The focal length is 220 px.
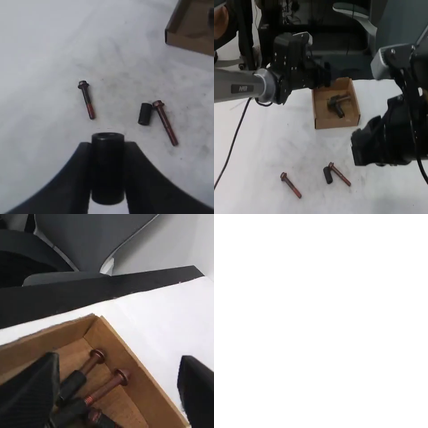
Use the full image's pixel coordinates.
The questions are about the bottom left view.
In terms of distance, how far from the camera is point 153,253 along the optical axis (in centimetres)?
70.9

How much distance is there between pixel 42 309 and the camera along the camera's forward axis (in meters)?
0.286

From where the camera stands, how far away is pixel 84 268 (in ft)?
2.352

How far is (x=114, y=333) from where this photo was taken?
0.810ft

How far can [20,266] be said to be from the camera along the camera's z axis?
723mm

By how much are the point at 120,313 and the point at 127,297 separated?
0.049m

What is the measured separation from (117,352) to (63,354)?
6.0cm

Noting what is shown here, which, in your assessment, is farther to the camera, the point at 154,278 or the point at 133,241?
the point at 133,241

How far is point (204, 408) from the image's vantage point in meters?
0.090

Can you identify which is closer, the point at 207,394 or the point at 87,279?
the point at 207,394

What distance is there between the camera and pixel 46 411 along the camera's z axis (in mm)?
106

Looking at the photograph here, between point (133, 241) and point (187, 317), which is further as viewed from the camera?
point (133, 241)

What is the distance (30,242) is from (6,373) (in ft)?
2.470

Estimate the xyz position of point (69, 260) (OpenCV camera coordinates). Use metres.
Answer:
(-0.149, -0.238, 0.861)

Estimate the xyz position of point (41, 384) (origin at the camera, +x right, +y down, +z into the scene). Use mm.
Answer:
(-28, 27, 97)

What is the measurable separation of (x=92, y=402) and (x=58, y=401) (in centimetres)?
3.4

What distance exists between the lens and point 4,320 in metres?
0.253
